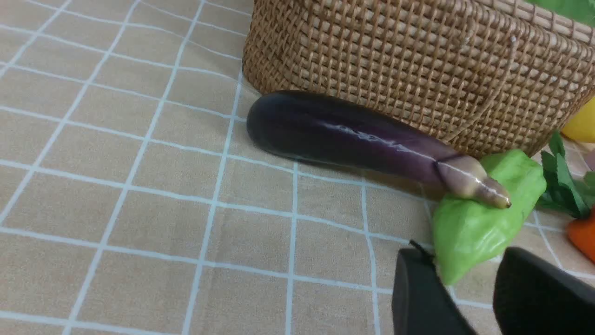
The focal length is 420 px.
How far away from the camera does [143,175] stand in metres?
0.229

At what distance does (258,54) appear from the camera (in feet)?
1.047

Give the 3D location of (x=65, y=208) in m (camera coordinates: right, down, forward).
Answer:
(-0.112, 0.017, 0.201)

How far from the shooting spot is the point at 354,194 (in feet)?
0.893

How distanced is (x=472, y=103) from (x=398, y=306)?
0.755 feet

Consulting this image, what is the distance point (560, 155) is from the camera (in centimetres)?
30.6

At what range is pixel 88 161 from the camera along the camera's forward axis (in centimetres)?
22.4

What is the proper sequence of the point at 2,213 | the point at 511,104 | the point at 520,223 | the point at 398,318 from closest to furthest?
the point at 398,318 → the point at 2,213 → the point at 520,223 → the point at 511,104

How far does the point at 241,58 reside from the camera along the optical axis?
1.126 ft

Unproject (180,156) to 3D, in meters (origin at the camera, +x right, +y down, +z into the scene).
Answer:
(-0.070, -0.010, 0.246)

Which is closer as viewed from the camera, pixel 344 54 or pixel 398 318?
pixel 398 318

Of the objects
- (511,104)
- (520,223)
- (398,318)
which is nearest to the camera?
(398,318)

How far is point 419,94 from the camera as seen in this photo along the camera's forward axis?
300 millimetres

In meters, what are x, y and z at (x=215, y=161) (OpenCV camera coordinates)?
(-0.051, -0.007, 0.253)

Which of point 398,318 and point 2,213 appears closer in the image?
point 398,318

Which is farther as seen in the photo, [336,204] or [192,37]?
[192,37]

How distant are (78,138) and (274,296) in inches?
5.41

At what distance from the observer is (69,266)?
18.3 cm

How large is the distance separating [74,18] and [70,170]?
149 millimetres

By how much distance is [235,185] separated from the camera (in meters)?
0.245

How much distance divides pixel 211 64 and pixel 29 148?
0.475 feet

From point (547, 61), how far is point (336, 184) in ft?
0.516

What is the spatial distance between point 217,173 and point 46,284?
102 millimetres
